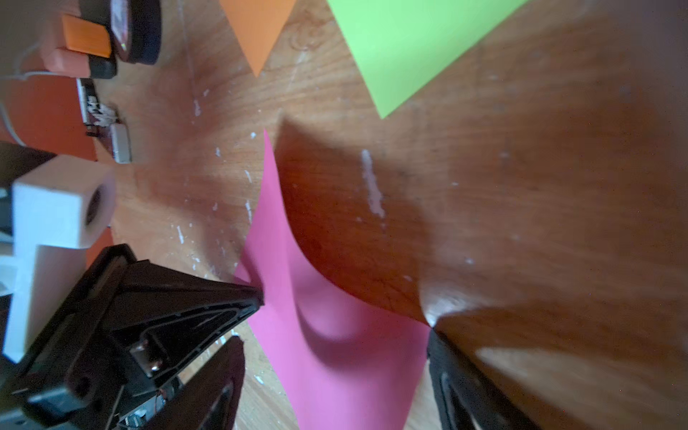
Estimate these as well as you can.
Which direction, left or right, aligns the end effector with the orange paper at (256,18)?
left

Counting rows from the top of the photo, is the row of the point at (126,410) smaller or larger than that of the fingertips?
larger

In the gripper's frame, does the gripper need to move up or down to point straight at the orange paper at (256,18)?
up

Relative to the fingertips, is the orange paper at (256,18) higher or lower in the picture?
higher

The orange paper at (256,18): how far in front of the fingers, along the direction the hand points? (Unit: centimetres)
10.4

